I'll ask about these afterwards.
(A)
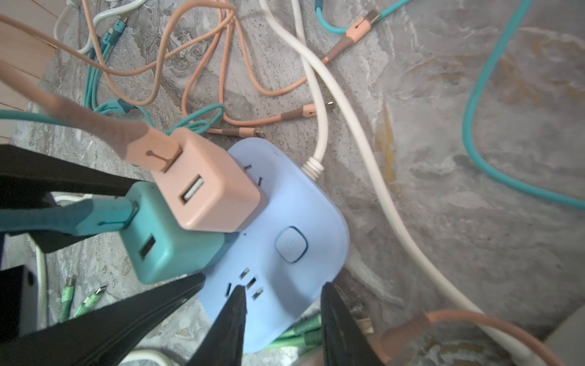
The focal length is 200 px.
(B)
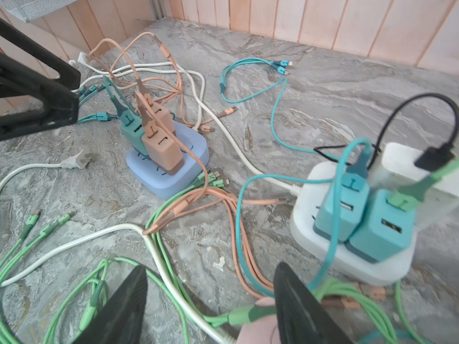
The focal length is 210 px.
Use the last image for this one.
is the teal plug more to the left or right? right
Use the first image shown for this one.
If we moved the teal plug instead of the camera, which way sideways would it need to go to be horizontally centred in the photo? right
